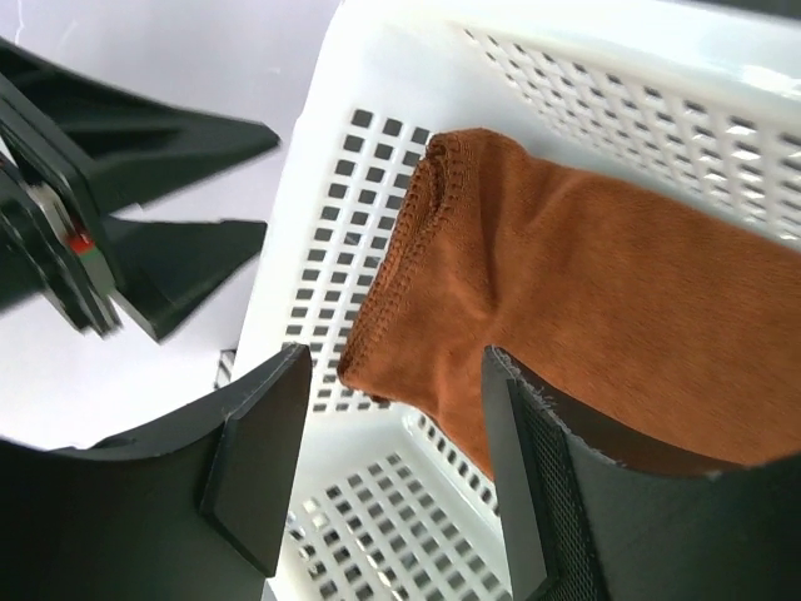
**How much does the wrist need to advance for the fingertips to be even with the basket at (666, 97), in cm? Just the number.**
2.0

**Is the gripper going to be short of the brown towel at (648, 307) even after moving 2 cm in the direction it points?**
Yes

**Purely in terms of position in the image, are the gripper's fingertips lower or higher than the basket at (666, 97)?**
Lower

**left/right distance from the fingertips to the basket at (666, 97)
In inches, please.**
right by 2.4

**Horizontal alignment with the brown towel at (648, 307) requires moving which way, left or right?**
right

